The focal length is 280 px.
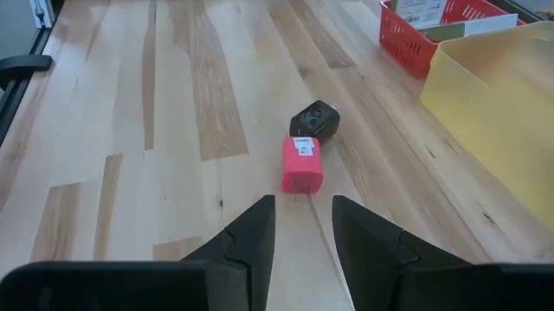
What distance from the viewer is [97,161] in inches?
10.36

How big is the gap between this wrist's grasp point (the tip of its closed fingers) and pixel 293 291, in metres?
0.121

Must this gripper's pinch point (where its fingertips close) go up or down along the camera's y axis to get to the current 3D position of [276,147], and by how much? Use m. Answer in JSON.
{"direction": "up", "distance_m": 0.028}

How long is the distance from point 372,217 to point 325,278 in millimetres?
143

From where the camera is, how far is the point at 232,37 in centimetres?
40.7

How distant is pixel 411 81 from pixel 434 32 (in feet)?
0.199

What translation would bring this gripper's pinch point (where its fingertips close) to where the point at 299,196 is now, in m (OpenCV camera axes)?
(0.009, 0.017, 0.140)

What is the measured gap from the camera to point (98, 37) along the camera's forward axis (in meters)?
0.394

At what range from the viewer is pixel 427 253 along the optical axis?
62mm

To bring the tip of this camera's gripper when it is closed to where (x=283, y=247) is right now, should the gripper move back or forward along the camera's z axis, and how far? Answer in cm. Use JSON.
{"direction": "forward", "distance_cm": 11.2}

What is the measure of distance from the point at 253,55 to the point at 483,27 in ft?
0.895

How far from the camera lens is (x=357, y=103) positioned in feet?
1.084

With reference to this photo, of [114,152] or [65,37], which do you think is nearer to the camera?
[114,152]

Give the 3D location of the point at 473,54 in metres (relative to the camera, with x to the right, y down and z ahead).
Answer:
(0.228, -0.120, 0.325)

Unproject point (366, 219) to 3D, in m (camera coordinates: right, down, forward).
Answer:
(0.026, 0.018, 0.081)

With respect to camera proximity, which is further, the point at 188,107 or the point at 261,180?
the point at 188,107

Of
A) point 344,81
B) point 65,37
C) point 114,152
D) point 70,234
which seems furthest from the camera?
point 65,37

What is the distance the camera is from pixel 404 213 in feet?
0.797

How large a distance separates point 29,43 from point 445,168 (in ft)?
1.754

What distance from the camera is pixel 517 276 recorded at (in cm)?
3.5

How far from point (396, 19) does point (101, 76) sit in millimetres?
374

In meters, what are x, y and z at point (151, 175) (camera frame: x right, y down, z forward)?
(-0.117, 0.017, 0.256)

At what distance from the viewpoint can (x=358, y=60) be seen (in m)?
0.383

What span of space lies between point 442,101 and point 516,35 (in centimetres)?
13.6

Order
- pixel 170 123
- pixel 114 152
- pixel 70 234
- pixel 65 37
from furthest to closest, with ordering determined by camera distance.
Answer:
pixel 65 37, pixel 170 123, pixel 114 152, pixel 70 234

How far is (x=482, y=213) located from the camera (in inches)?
9.69
